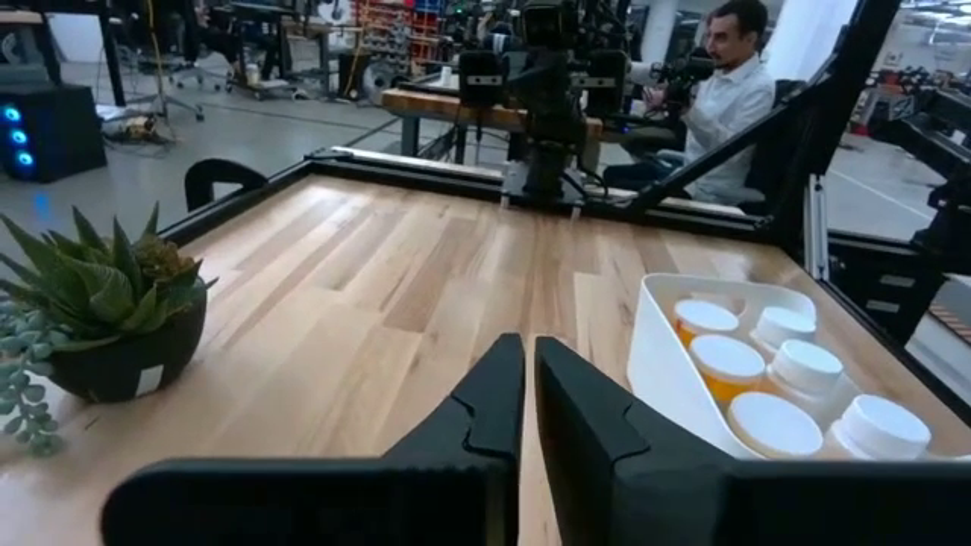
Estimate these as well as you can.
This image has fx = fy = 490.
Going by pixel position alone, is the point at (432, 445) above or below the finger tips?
below
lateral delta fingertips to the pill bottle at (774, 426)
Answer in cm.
right by 14.5
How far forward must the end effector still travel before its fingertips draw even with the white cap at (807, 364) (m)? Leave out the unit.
0.177
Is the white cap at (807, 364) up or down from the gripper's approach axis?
down
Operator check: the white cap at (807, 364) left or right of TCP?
right
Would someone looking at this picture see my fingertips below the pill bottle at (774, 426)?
no
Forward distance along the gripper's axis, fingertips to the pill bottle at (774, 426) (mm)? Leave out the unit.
126
